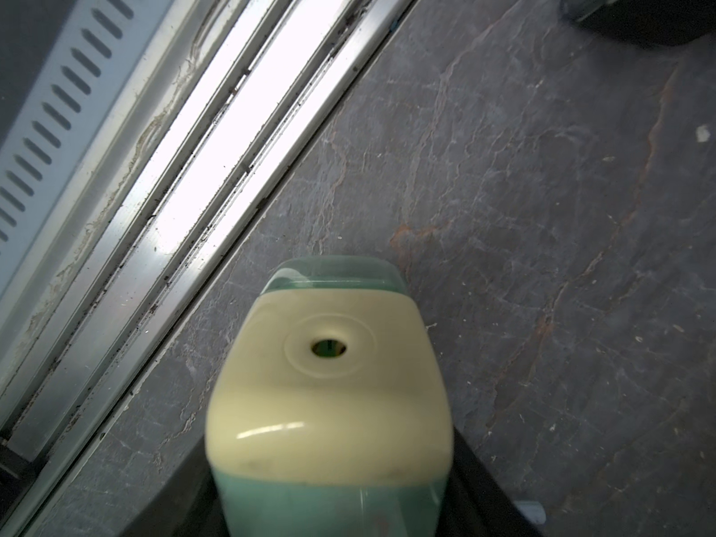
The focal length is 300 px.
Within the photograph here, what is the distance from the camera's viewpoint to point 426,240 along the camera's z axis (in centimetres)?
17.6

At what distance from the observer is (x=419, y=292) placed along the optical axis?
0.183 meters

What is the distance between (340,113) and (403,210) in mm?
60

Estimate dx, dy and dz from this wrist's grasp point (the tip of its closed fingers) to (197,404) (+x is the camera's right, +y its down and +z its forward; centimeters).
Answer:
(-9.9, 3.7, 9.7)

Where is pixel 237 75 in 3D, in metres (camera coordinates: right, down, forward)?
(-0.065, -0.096, 0.152)

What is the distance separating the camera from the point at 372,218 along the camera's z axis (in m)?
0.171

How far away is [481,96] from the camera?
161 millimetres

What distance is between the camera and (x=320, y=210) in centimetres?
16.9

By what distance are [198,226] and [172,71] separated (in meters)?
0.077

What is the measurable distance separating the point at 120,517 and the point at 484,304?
29.6cm

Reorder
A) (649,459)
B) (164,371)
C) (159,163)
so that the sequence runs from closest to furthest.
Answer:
(159,163), (164,371), (649,459)

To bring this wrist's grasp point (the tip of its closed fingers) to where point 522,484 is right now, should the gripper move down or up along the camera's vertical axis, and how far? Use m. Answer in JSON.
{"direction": "down", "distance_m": 0.088}

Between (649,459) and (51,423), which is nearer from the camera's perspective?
(51,423)

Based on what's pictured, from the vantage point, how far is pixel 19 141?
5.89 inches

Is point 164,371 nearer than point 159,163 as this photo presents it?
No

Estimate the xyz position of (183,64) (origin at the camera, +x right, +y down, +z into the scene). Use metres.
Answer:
(-0.092, -0.100, 0.147)

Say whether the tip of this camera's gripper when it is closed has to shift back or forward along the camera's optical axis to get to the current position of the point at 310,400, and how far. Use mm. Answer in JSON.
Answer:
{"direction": "back", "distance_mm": 39}

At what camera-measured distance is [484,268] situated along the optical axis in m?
0.182

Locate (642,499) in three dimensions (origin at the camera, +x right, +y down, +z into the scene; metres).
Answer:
(0.188, 0.144, 0.226)

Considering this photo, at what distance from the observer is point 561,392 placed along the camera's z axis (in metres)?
0.204

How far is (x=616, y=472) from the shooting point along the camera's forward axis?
22.0 cm

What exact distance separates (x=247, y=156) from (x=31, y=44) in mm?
125

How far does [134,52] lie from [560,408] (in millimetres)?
315

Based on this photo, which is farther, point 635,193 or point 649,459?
point 649,459

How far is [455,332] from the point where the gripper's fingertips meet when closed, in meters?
0.116

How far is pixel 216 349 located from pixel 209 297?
3.2 cm

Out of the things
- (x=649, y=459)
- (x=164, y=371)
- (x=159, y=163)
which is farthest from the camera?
(x=649, y=459)
